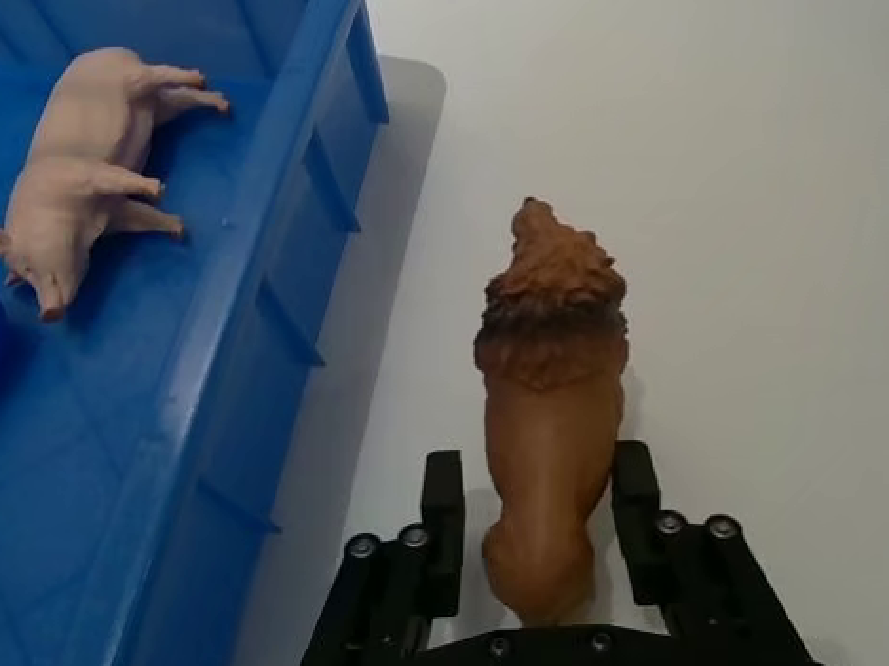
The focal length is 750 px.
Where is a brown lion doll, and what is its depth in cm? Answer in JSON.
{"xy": [551, 401], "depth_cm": 15.5}
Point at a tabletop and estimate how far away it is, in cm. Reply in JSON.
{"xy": [823, 114], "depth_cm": 26.2}
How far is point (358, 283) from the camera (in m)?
0.23
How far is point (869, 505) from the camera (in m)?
0.19
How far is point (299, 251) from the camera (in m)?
0.20
